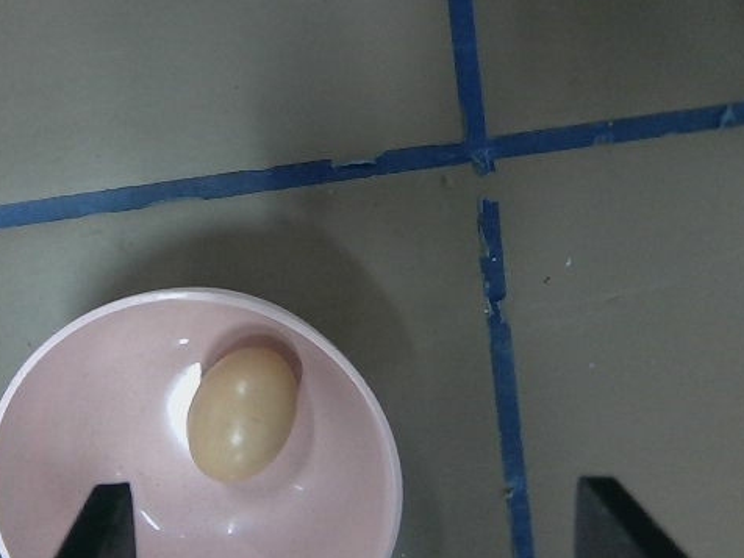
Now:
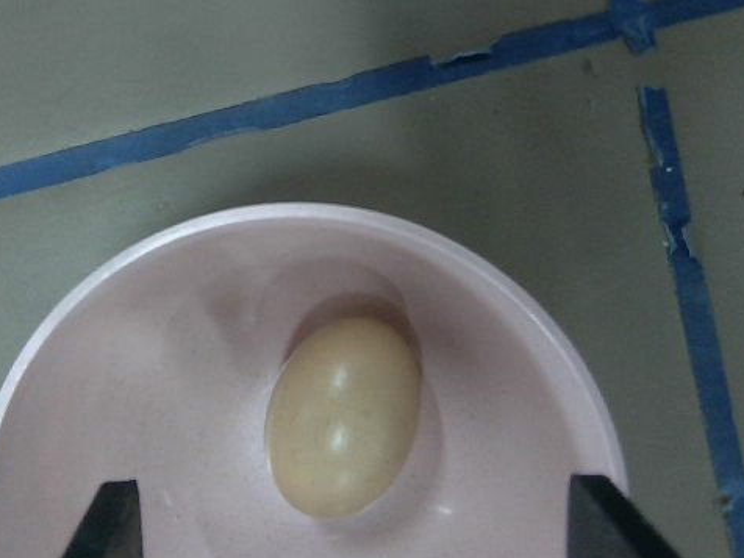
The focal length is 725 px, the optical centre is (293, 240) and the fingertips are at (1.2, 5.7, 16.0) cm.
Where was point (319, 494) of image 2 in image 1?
[221, 468]
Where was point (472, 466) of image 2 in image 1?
[329, 453]
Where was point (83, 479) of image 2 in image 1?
[57, 439]
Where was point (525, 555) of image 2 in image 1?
[349, 519]
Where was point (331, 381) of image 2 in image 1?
[234, 394]
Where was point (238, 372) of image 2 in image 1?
[172, 371]
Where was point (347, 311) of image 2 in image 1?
[253, 343]
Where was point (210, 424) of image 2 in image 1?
[148, 404]
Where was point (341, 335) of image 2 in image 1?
[245, 362]
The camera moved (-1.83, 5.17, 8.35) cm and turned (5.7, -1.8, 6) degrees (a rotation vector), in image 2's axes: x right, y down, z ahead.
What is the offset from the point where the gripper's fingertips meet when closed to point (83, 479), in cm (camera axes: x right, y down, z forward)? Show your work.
In image 1: (57, 439)
Lens distortion: small
With the camera's turn undone = (57, 439) rotated by (-5.7, 1.8, -6) degrees = (101, 540)
Shift in y = 540 - 479 = 61 px
Pixels from centre = 540 - 240 = 300 px
Depth = (focal length * move down - pixels from centre * move ahead) / shift = (725 * 5.17 - 300 * 8.35) / 61 = (3748.25 - 2505) / 61 = 1243.25 / 61 = 20.4 cm
Right of the camera = (x - centre x) * depth / focal length = (83 - 293) * 20.4 / 725 = -5.9 cm
Down from the camera = (y - centre y) * depth / focal length = (479 - 240) * 20.4 / 725 = 6.7 cm
From the fingertips = (right, down, depth) - fingertips = (-5.9, 6.7, 20.4) - (1.2, 5.7, 16.0) = (-7.1, 1.0, 4.4) cm
If I closed now, would that point be between the fingertips? no
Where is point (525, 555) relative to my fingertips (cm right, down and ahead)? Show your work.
In image 1: (349, 519)
Lens distortion: small
With the camera's turn undone = (349, 519) rotated by (-5.7, 1.8, -6) degrees = (409, 597)
Shift in x = 409 - 525 = -116 px
Pixels from centre = 409 - 293 = 116 px
Depth = (focal length * move right - pixels from centre * move ahead) / shift = (725 * (-1.83) - 116 * 8.35) / (-116) = (-1326.75 - 968.6) / (-116) = -2295.35 / (-116) = 19.8 cm
Right of the camera = (x - centre x) * depth / focal length = (525 - 293) * 19.8 / 725 = 6.3 cm
Down from the camera = (y - centre y) * depth / focal length = (555 - 240) * 19.8 / 725 = 8.6 cm
From the fingertips = (right, down, depth) - fingertips = (6.3, 8.6, 19.8) - (1.2, 5.7, 16.0) = (5.1, 2.9, 3.8) cm
If I closed now, would that point be between the fingertips? no
